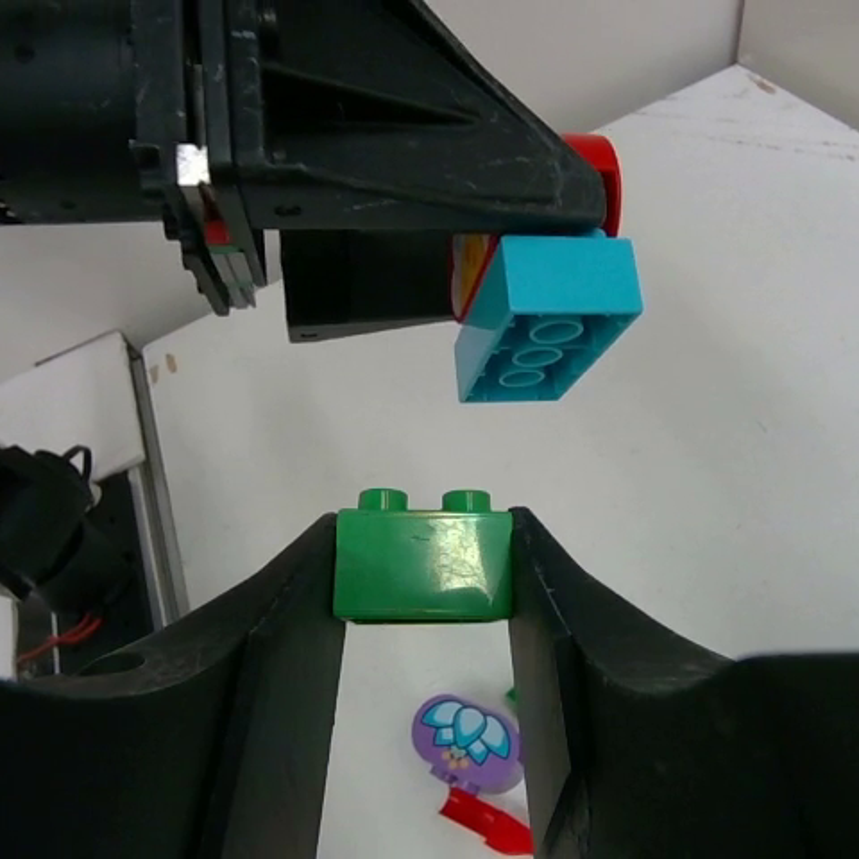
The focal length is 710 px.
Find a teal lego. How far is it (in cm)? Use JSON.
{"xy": [555, 299], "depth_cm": 16.0}
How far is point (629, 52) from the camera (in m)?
0.738
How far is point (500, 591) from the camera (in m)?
0.124
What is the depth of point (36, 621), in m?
0.548
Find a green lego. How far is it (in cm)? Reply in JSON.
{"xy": [408, 564], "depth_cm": 12.4}
